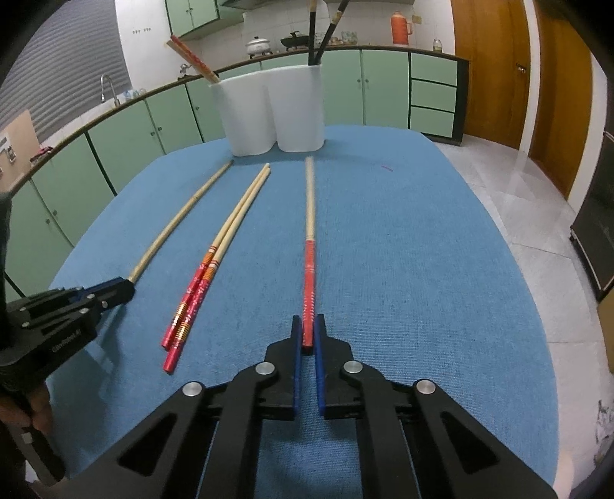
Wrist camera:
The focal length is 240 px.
The red-handled chopstick located at <309, 246> is at a depth of 0.167 meters.
Seen from the camera, the holder located at <276, 115> lies at a depth of 0.262 meters.
From where the picture was taken, the surface at <131, 209> is about 0.279 meters away.
The surface at <391, 280> is at a depth of 0.143 meters.
Measured from the camera, the surface at <136, 100> is 0.953 meters away.
